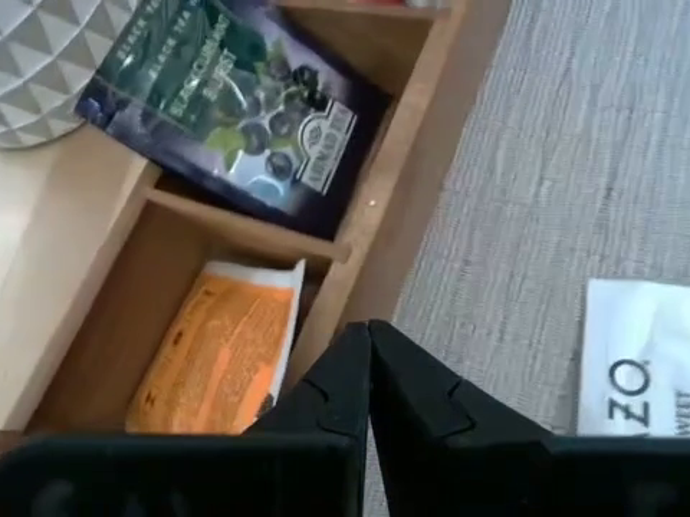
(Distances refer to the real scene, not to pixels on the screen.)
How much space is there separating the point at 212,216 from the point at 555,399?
110 mm

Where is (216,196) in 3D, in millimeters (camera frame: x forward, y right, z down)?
(132, -37, -18)

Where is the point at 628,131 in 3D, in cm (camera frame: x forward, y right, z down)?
(15.9, 9.5, -4.2)

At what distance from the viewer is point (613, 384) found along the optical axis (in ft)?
0.434

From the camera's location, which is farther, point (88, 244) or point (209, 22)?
point (88, 244)

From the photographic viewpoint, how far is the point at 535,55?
177 mm

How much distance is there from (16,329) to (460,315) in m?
0.177

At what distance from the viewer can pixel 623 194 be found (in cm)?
15.1

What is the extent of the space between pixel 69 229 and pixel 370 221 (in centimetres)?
15.2

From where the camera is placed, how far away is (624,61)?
168 mm

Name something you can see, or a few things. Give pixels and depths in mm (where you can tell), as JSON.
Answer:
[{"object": "dark packet", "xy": [239, 117], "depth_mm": 134}, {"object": "wooden tray", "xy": [396, 158]}, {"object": "orange packet", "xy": [220, 352]}, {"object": "grey mat", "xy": [610, 158], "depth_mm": 156}, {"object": "white packet", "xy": [680, 395], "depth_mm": 128}]

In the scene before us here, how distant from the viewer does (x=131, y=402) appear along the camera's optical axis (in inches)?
5.62

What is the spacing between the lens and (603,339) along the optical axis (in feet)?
0.449

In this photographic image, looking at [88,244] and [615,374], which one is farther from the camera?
[88,244]

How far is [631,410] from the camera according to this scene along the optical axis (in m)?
0.129

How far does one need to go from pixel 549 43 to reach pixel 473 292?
0.334 ft

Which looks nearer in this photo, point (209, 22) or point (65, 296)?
point (209, 22)

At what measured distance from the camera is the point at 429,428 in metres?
0.064
